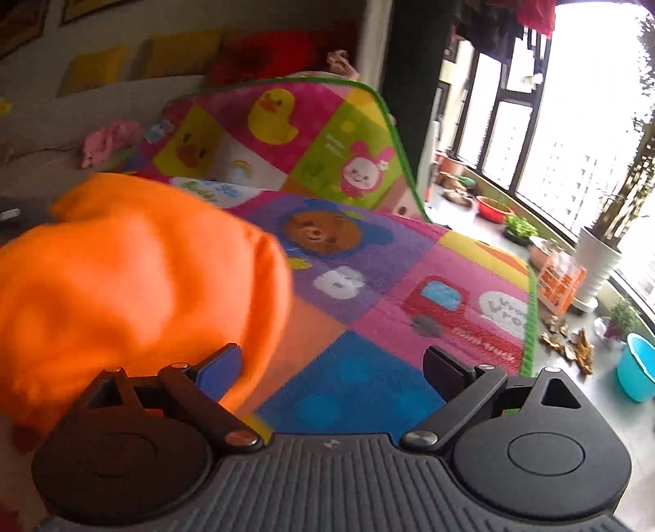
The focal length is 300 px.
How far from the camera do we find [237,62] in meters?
0.92

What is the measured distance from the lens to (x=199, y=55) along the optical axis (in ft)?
3.25

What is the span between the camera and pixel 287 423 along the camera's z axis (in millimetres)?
151

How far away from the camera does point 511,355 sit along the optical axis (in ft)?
0.71

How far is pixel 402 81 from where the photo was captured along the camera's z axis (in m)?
0.92

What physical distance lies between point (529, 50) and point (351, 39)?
2.17 m

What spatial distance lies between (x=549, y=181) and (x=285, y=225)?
253.8cm

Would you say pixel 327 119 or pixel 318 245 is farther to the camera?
pixel 327 119

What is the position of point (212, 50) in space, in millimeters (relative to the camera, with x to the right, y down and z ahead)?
(-524, -998, 995)

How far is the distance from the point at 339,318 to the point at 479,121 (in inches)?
137.34

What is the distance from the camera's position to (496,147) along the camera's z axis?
2.57m

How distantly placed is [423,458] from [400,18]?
1186mm

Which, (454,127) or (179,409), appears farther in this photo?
(454,127)

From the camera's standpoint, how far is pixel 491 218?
85.92 inches

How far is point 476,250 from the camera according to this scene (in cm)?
36.7

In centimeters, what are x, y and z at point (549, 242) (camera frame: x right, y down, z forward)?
(148.6, -23.2, 169.3)

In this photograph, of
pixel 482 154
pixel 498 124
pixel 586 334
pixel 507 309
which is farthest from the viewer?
pixel 482 154

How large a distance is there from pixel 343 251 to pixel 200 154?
540mm

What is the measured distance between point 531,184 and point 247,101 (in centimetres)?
252.7

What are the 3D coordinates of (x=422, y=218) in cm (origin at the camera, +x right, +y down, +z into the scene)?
(19.3, -12.3, 62.2)

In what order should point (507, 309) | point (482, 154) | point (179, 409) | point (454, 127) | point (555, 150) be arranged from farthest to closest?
point (454, 127)
point (482, 154)
point (555, 150)
point (507, 309)
point (179, 409)

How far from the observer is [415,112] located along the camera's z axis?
1.02 metres
